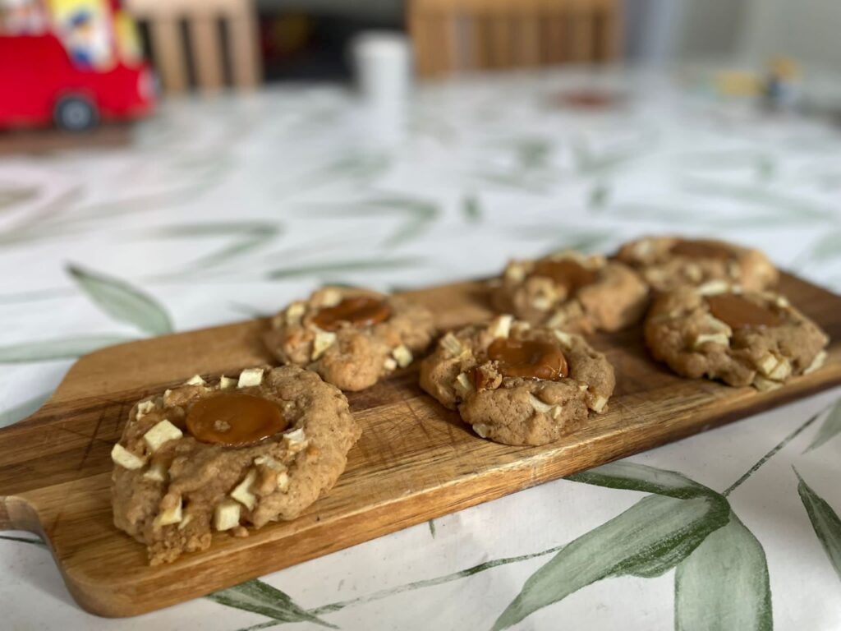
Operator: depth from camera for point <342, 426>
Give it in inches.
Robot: 12.9 inches
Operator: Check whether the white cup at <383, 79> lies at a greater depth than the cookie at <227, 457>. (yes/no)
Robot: yes
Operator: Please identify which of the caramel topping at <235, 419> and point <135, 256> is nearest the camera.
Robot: the caramel topping at <235, 419>
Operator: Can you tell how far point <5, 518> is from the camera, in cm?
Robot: 31.7 centimeters
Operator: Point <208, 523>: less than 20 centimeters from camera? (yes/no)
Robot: no
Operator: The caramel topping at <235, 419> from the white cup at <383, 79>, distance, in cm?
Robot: 55.8 centimeters
